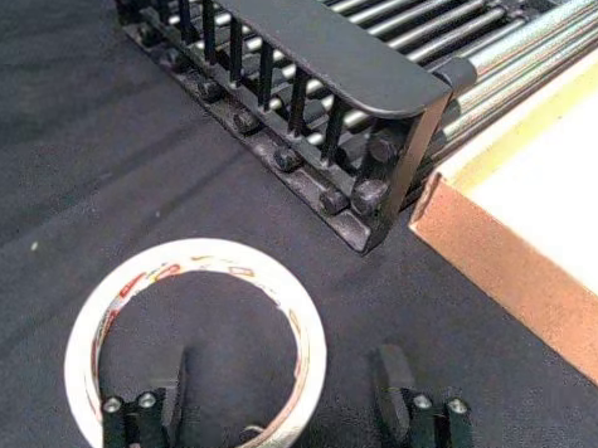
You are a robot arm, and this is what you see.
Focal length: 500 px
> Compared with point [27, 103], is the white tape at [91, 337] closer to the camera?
yes
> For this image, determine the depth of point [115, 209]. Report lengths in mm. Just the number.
223
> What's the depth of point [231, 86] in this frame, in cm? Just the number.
25
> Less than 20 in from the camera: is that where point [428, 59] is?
yes
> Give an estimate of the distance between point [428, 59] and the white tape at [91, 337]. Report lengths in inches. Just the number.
10
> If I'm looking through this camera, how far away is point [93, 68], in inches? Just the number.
11
